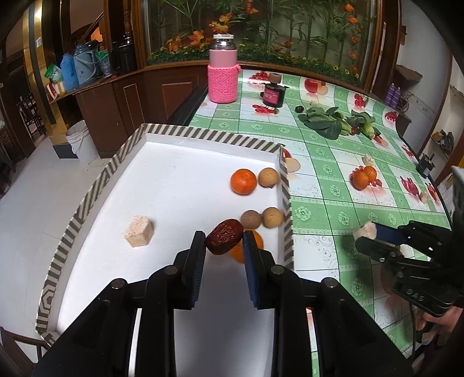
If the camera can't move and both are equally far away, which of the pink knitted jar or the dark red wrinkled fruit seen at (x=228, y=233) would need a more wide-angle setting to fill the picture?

the pink knitted jar

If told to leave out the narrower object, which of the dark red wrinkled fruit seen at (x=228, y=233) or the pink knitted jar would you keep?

the pink knitted jar

